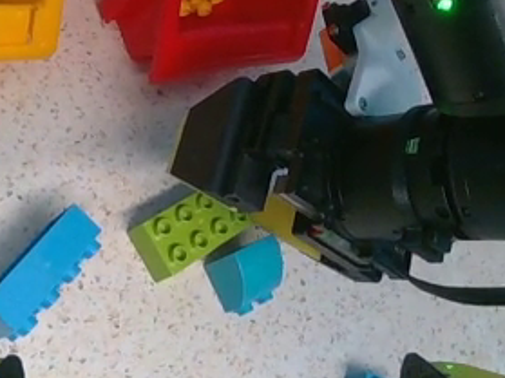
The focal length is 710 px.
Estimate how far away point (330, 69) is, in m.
0.362
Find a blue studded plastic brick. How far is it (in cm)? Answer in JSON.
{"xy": [9, 310], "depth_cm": 30.0}
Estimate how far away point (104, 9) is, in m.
0.420
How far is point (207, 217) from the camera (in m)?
0.385
